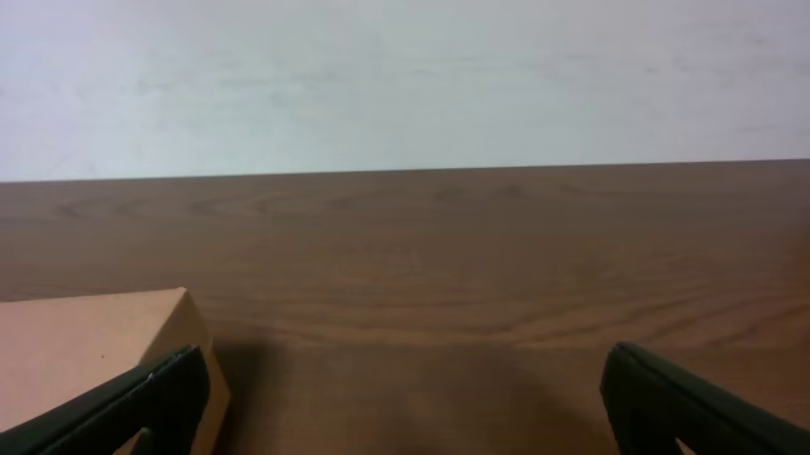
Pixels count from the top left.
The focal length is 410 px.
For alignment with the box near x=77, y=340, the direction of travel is left.
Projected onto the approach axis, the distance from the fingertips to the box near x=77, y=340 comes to 0.087 metres.
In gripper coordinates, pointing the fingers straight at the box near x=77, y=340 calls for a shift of 0.161 metres left and 0.065 metres down.
